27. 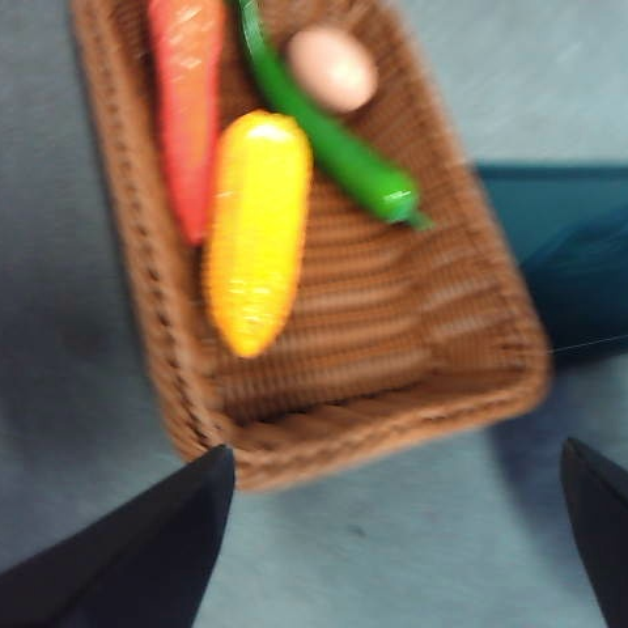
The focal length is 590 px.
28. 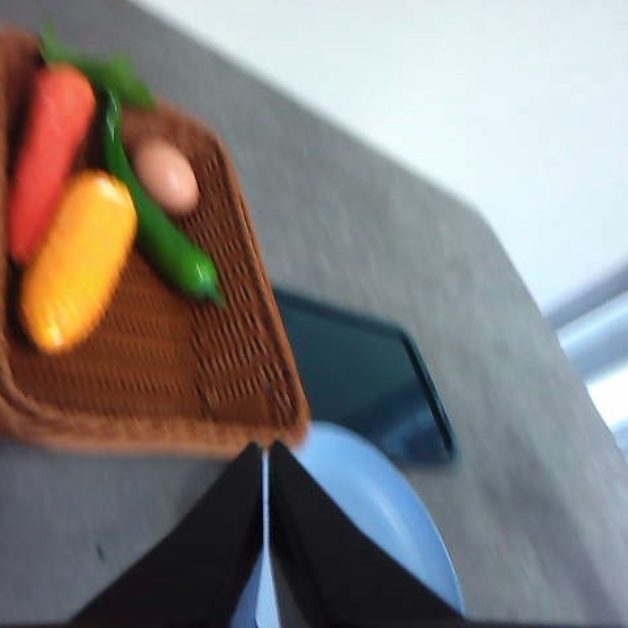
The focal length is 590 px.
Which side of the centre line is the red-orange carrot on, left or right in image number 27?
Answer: Left
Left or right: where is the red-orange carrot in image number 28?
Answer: Left
